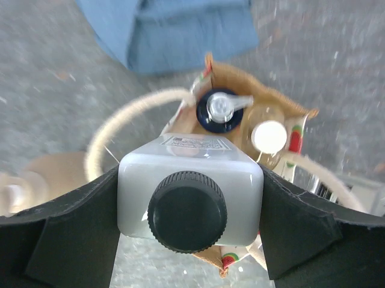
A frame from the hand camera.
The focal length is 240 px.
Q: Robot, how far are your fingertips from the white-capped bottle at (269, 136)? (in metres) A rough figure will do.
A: About 0.10 m.
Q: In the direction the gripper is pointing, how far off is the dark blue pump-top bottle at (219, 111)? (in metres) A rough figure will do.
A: About 0.09 m.
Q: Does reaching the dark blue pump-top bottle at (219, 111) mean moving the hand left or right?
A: Right.
